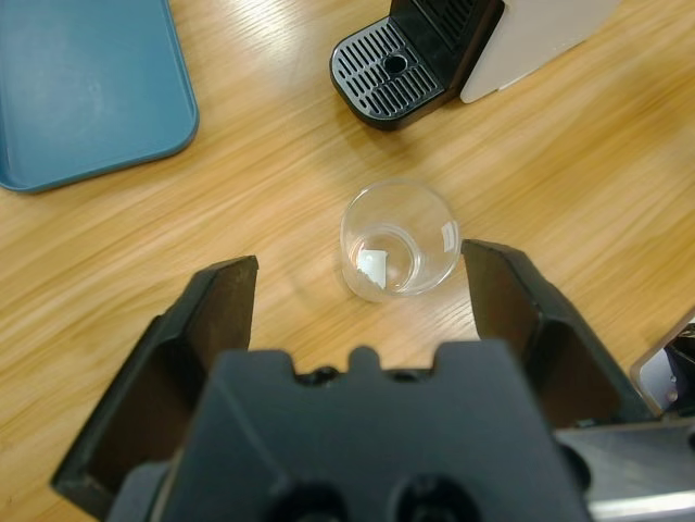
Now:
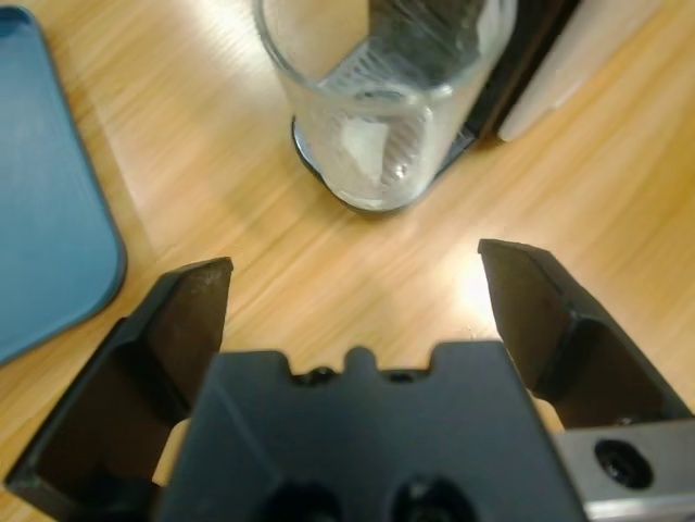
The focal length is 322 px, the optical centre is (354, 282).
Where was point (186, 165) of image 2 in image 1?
[249, 73]
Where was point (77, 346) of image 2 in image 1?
[151, 176]
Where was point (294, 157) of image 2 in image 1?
[328, 81]
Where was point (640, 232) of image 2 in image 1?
[537, 177]
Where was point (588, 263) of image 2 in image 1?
[501, 189]
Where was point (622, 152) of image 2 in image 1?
[536, 127]
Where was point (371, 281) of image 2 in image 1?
[364, 173]
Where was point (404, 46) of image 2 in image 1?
[410, 24]
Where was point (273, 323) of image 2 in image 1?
[293, 187]
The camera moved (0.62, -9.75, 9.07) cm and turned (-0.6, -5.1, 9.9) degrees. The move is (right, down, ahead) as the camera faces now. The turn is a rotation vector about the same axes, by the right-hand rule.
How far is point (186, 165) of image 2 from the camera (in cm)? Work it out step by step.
In image 1: (249, 73)
Lens distortion: small
Without the rotation = (249, 73) rotated by (0.6, 5.1, -9.9) degrees = (246, 93)
Shift in y = 93 - 165 = -72 px
Pixels from centre = 93 - 282 = -189 px
Depth = (focal length * move down - pixels from centre * move ahead) / shift = (322 * (-9.75) - (-189) * 9.07) / (-72) = (-3139.5 - (-1714.23)) / (-72) = -1425.27 / (-72) = 19.8 cm
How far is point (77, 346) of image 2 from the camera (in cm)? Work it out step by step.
In image 1: (151, 176)
Lens distortion: small
Without the rotation = (151, 176) rotated by (0.6, 5.1, -9.9) degrees = (174, 210)
Shift in y = 210 - 346 = -136 px
Pixels from centre = 210 - 282 = -72 px
Depth = (focal length * move down - pixels from centre * move ahead) / shift = (322 * (-9.75) - (-72) * 9.07) / (-136) = (-3139.5 - (-653.04)) / (-136) = -2486.46 / (-136) = 18.3 cm
